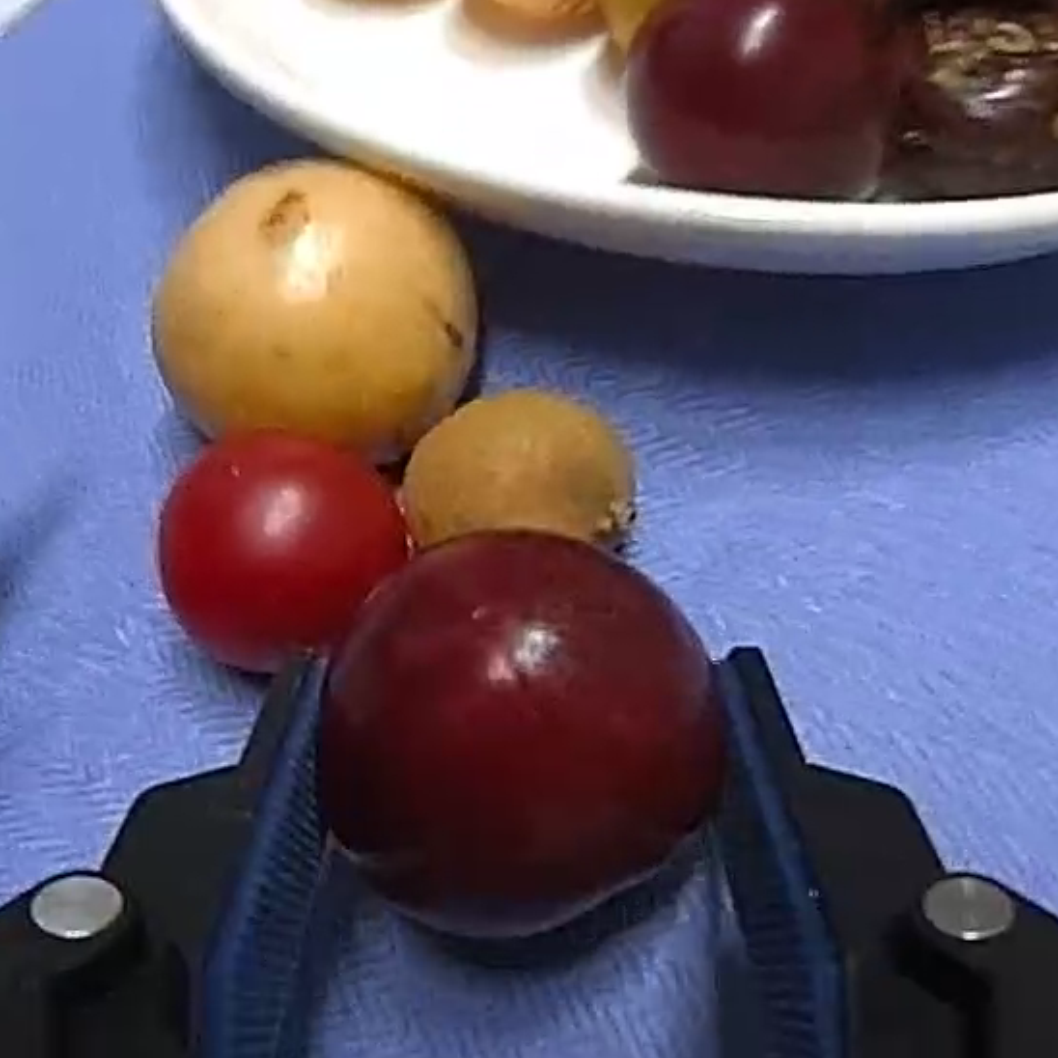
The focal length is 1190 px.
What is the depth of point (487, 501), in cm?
14.1
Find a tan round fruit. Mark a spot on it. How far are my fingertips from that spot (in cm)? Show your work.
Where the fingertips would meet: at (526, 720), depth ≈ 12.9 cm
Tan round fruit: at (315, 300), depth ≈ 15.0 cm
Ahead = object depth - fingertip depth = 15.0 - 12.9 = 2.1 cm
Right of the fingertips ≈ -2.7 cm
Down from the fingertips ≈ -4.8 cm
Straight-line distance = sqrt(ahead^2 + right^2 + down^2) = sqrt(2.1^2 + (-2.7)^2 + (-4.8)^2) = 5.9 cm
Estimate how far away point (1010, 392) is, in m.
0.165
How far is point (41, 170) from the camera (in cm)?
22.8
